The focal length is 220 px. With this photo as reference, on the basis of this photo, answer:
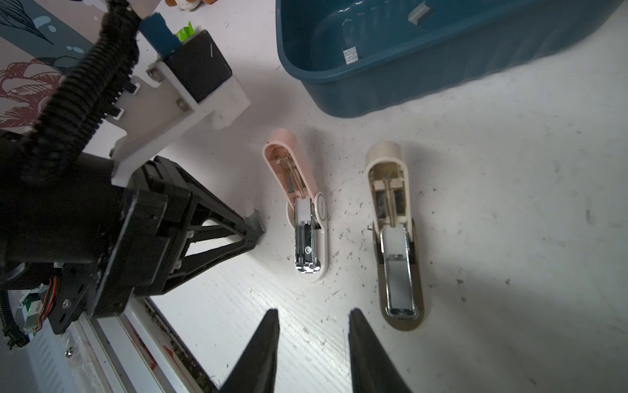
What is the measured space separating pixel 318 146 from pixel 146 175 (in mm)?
138

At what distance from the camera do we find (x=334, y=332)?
0.526 feet

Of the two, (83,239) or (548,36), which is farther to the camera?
(548,36)

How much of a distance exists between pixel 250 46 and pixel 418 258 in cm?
32.4

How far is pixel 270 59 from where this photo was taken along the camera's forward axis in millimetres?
282

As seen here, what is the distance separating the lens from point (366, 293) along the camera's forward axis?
160mm

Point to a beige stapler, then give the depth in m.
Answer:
(396,238), 0.146 m

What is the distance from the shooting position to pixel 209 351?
0.630 feet

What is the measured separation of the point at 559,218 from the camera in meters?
0.134

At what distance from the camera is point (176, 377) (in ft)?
0.641

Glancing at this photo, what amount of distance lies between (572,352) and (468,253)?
0.201ft

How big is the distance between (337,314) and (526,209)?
142 mm

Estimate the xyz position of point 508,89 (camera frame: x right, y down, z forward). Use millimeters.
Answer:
(148, -73, 166)

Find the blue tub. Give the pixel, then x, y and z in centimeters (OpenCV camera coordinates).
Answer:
(407, 85), at (7.2, -7.6, 16.8)

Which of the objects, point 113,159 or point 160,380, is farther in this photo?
point 160,380

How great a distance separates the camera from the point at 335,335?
0.159 m

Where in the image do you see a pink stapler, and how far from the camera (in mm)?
(307, 218), 173 mm

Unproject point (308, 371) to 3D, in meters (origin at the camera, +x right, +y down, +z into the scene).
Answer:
(-0.003, 0.120, 0.159)

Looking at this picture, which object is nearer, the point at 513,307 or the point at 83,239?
the point at 83,239

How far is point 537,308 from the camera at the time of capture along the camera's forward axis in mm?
126
